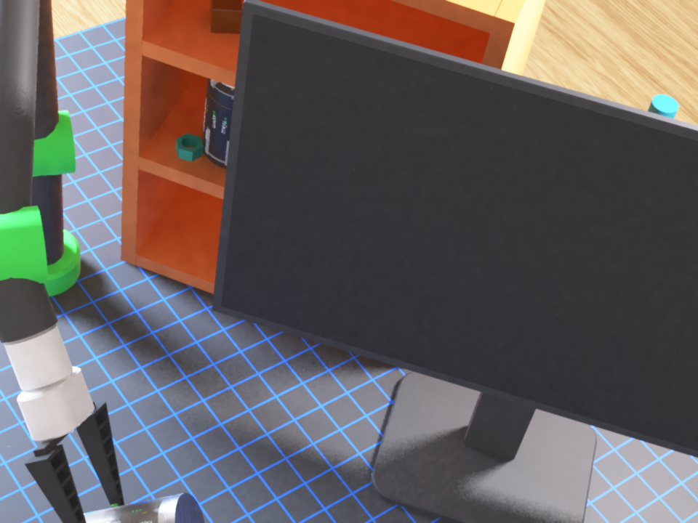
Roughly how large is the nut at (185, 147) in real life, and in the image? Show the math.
Real span ≈ 2.8 cm
Edge pixels: (176, 147), (203, 147)
Apparent span = 203 − 176 = 27 px
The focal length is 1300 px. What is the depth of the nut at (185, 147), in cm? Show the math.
Distance = focal length × real span / apparent span = 1300 × 2.8 / 27 = 134.8 cm
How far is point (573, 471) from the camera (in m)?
1.354
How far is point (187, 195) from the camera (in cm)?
152.7
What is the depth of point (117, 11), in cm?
314.9
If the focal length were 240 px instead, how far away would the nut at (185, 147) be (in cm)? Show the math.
Distance = focal length × real span / apparent span = 240 × 2.8 / 27 = 24.9 cm
